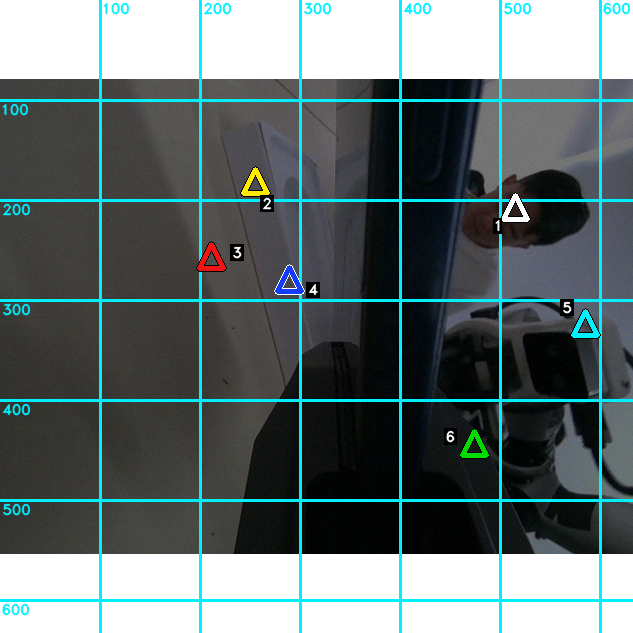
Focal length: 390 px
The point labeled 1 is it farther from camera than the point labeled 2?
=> yes
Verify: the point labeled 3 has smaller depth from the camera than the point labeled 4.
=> yes
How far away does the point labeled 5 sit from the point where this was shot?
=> 21.0 cm
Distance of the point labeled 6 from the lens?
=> 6.7 cm
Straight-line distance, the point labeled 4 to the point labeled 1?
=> 91.9 cm
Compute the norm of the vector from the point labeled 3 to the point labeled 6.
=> 14.5 cm
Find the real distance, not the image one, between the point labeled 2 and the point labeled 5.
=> 19.5 cm
